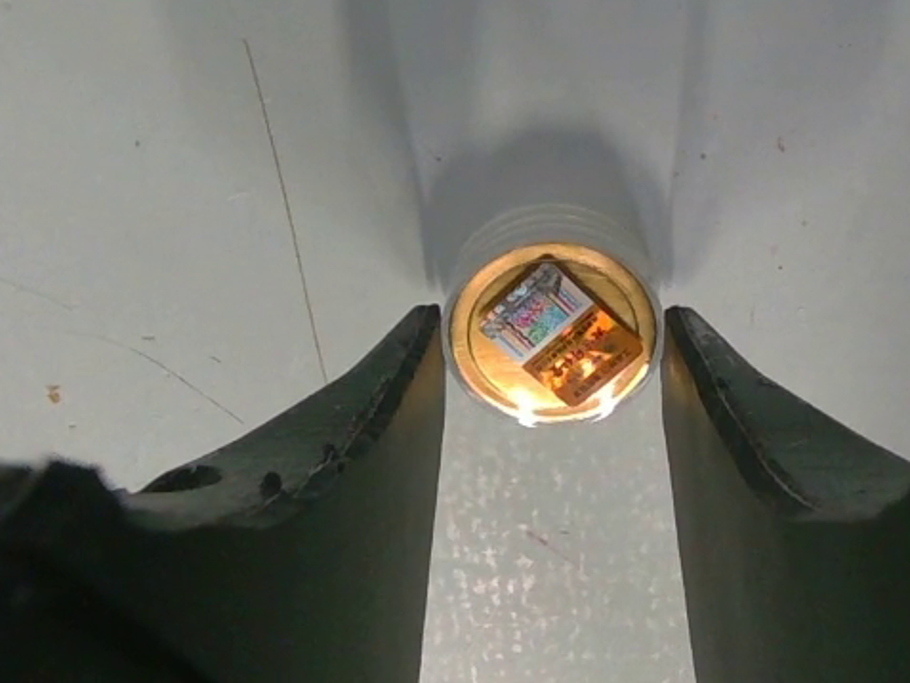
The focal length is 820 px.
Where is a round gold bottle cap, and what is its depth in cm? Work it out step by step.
Pixel: (550, 331)
Endpoints: (543, 242), (561, 421)
Apparent span = √((561 − 543)² + (421 − 242)²) = 180 px
Actual span ≈ 3.2 cm
Depth = focal length × actual span / apparent span = 820 × 3.2 / 180 = 14.6 cm
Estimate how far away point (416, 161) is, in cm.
14.6
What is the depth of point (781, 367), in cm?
16.3
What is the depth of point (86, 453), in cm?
17.2
